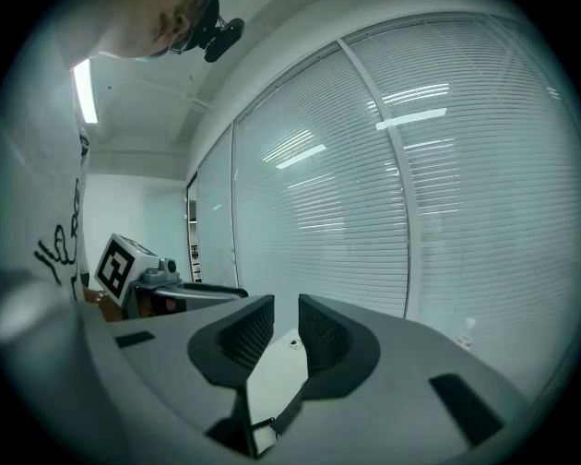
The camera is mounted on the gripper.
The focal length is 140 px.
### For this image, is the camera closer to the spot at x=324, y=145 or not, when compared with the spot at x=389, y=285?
No.

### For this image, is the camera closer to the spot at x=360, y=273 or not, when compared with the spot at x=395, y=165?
No.

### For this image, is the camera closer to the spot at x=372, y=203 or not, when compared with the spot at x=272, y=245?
Yes.

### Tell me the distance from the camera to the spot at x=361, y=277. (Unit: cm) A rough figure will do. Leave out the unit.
51

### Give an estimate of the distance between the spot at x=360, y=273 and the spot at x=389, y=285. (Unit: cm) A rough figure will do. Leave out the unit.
12

